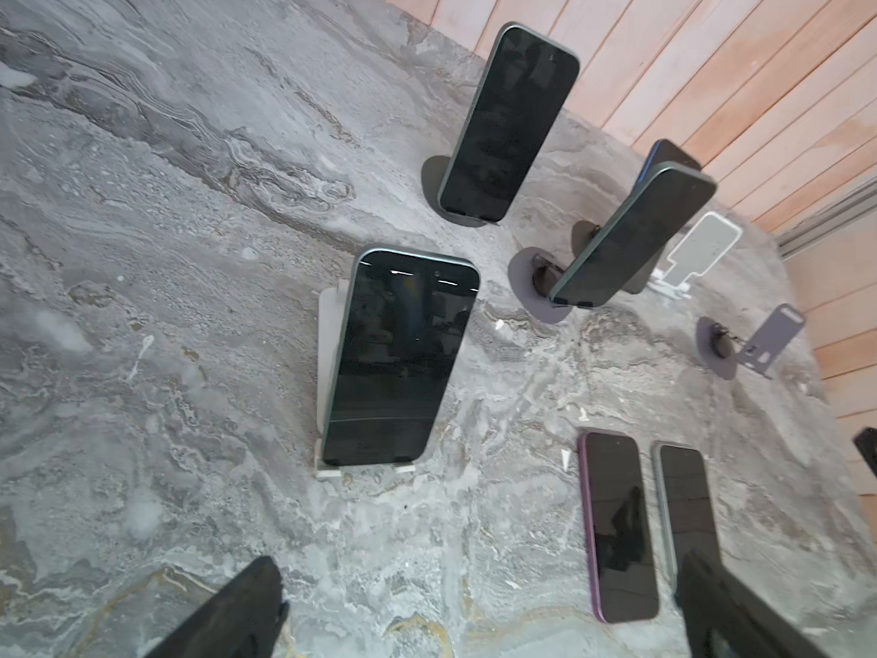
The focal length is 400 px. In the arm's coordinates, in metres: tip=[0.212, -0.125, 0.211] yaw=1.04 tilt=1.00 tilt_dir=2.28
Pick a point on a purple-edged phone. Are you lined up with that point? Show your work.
Purple-edged phone: pixel (624, 581)
Going straight down, the gripper lands at: (328, 567)
Error right in the picture ≈ 0.244 m
Error up in the picture ≈ -0.015 m
Picture right, in the arm's axes = (cos(yaw), sin(yaw)) = (cos(1.04), sin(1.04)) = (0.506, 0.862)
Picture up, in the arm's axes = (-sin(yaw), cos(yaw)) = (-0.862, 0.506)
Move = error right × picture right + error up × picture up = 0.244 × (0.506, 0.862) + (-0.015) × (-0.862, 0.506) = (0.136, 0.203) m
New position = tip + move = (0.212, -0.125) + (0.136, 0.203) = (0.348, 0.078) m
Length of the move = √(0.136² + 0.203²) = 0.244 m
Lined up (within 0.02 m)? 0.244 ≥ 0.02, so no
